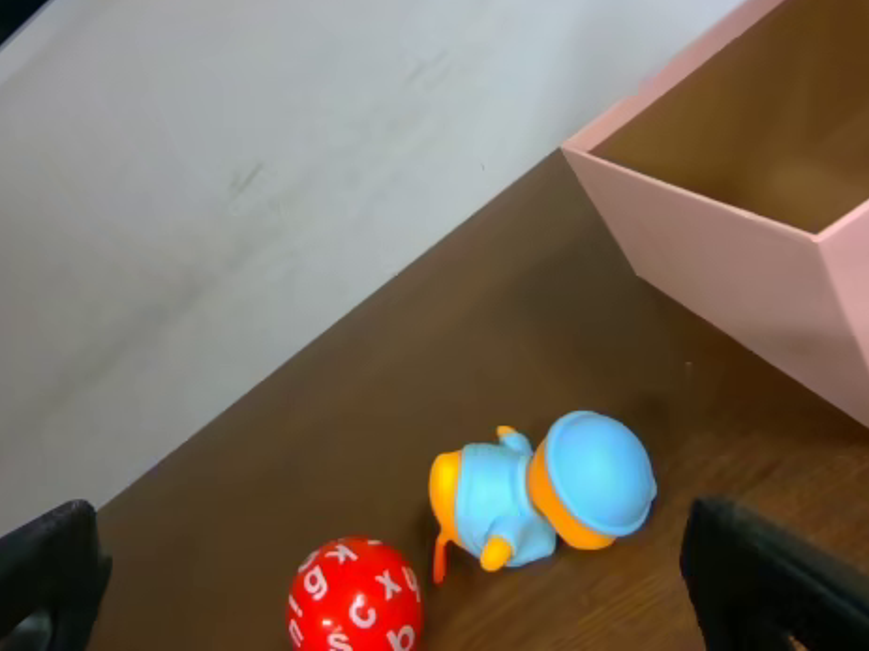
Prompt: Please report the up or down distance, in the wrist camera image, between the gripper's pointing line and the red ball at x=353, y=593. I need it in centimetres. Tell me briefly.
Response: Looks like 15 cm down.

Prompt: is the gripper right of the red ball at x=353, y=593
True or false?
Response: True

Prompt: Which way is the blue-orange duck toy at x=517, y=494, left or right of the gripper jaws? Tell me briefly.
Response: Easy: right.

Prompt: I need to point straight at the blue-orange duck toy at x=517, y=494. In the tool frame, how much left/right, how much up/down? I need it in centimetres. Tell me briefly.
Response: Move 5 cm right and 12 cm down.

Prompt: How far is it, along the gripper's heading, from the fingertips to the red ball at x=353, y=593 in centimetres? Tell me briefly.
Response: Approximately 11 cm.

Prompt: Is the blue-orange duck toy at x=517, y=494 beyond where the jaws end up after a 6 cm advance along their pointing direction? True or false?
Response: True

